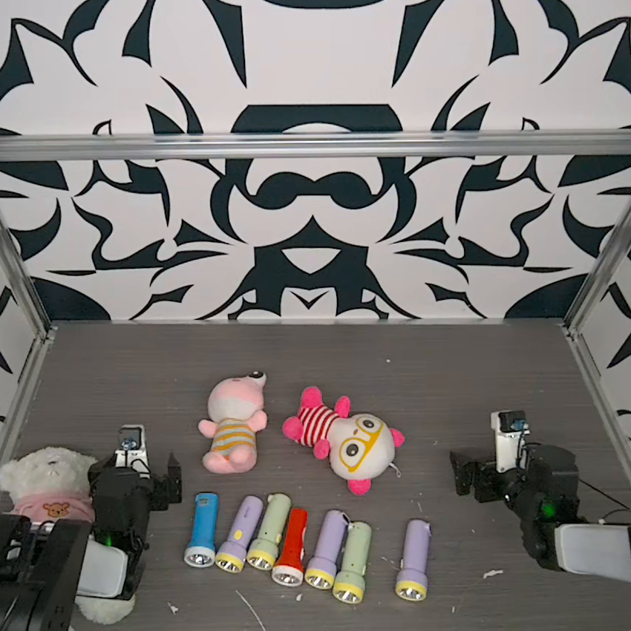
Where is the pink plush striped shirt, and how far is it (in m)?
(238, 411), 0.995 m
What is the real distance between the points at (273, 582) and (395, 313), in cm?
65.7
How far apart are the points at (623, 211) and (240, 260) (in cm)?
73.6
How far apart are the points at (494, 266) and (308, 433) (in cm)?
54.1
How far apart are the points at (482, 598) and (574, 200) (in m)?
0.739
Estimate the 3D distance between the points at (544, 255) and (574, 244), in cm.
6.0
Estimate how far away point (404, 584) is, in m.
0.844
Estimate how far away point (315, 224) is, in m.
1.088
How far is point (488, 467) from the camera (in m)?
0.849
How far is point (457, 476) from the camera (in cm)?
87.6
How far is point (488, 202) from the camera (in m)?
1.049
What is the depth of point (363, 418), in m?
0.988
